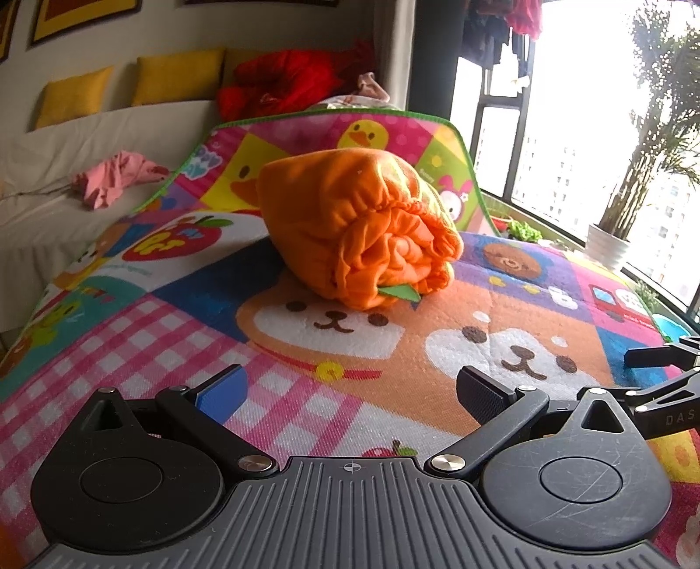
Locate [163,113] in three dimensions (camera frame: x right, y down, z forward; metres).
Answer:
(-0.719, -0.677, 0.978)

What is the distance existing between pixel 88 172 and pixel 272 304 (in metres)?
0.90

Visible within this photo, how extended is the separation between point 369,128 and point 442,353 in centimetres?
52.8

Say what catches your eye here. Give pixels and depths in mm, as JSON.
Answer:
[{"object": "pink garment", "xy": [114, 177], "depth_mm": 727}, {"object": "play mat", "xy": [306, 420], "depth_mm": 162}]

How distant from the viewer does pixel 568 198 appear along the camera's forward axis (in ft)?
7.05

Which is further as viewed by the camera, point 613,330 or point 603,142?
point 603,142

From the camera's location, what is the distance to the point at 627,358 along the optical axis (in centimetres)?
22.5

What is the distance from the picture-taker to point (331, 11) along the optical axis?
1072mm

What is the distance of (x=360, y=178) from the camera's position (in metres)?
0.24

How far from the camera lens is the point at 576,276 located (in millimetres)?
390

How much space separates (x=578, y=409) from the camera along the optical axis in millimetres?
72

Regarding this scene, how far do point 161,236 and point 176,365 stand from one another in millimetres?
244

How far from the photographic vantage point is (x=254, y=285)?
0.899ft

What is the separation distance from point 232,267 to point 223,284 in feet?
0.11

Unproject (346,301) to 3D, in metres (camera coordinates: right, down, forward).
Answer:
(-0.003, 0.009, 0.238)

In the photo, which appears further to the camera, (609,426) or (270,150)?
(270,150)

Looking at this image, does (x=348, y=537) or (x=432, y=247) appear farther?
(x=432, y=247)

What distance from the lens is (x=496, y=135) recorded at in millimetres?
2788
